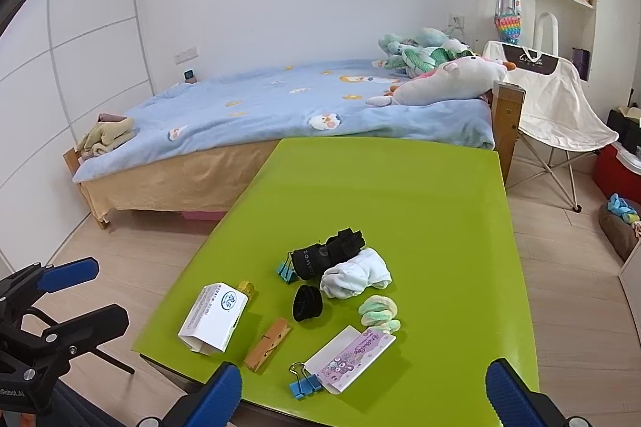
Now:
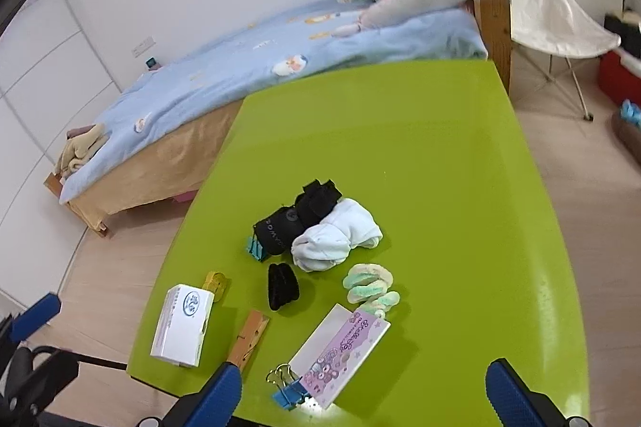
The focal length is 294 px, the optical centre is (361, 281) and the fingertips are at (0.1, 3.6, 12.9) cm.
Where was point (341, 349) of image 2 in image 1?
[356, 352]
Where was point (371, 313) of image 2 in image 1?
[380, 331]
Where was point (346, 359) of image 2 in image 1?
[360, 358]
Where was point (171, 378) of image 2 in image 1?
[188, 362]
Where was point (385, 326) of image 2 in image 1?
[391, 339]
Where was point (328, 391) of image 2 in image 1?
[344, 379]
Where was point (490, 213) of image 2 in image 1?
[475, 276]
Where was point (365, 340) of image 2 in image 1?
[376, 346]
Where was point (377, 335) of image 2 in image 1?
[385, 344]
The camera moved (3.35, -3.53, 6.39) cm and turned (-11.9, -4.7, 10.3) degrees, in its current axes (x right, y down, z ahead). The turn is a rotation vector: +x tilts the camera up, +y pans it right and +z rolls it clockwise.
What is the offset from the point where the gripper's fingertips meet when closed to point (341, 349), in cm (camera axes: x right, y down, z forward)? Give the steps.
Match in image 1: (356, 352)
Lens distortion: small
Without the rotation = (356, 352) rotated by (11.9, 4.7, -10.3) degrees = (387, 288)
Parallax in y = 288 − 349 = -61 px
Pixels from centre = 288 − 281 = 7 px
Depth = (focal length × move down − pixels from centre × move ahead) ÷ parallax = (294 × (-3.53) − 7 × 6.39) ÷ (-61) = (-1037.82 − 44.73) ÷ (-61) = -1082.55 ÷ (-61) = 17.7 cm
Right of the camera = (x − centre x) × depth ÷ focal length = (341 − 361) × 17.7 ÷ 294 = -1.2 cm
Down from the camera = (y − centre y) × depth ÷ focal length = (349 − 281) × 17.7 ÷ 294 = 4.1 cm
From the fingertips = (right, down, depth) − fingertips = (-1.2, 4.1, 17.7) − (0.1, 3.6, 12.9) = (-1.3, 0.5, 4.8) cm
Between the fingers? no
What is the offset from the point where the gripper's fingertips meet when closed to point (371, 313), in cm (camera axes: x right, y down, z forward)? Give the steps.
Match in image 1: (380, 331)
Lens distortion: small
Without the rotation = (380, 331) rotated by (11.9, 4.7, -10.3) degrees = (407, 264)
Parallax in y = 264 − 313 = -49 px
Pixels from centre = 264 − 281 = -17 px
Depth = (focal length × move down − pixels from centre × move ahead) ÷ parallax = (294 × (-3.53) − (-17) × 6.39) ÷ (-49) = (-1037.82 − (-108.63)) ÷ (-49) = -929.19 ÷ (-49) = 19.0 cm
Right of the camera = (x − centre x) × depth ÷ focal length = (371 − 361) × 19.0 ÷ 294 = 0.6 cm
Down from the camera = (y − centre y) × depth ÷ focal length = (313 − 281) × 19.0 ÷ 294 = 2.1 cm
From the fingertips = (right, down, depth) − fingertips = (0.6, 2.1, 19.0) − (0.1, 3.6, 12.9) = (0.5, -1.5, 6.1) cm
Between the fingers? no
